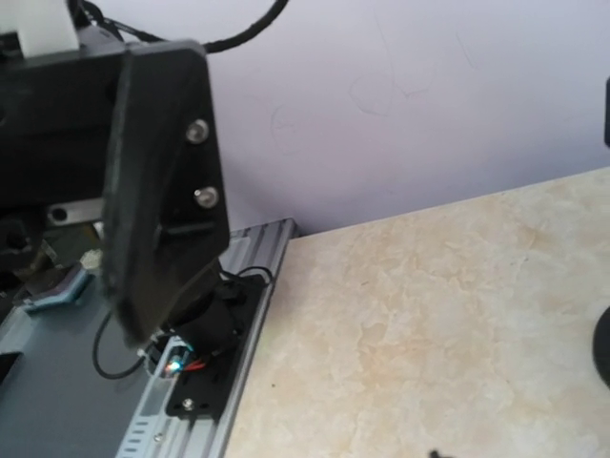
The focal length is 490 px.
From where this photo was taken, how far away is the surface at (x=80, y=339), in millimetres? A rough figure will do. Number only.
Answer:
671
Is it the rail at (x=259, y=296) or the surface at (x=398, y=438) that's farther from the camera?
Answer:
rail at (x=259, y=296)
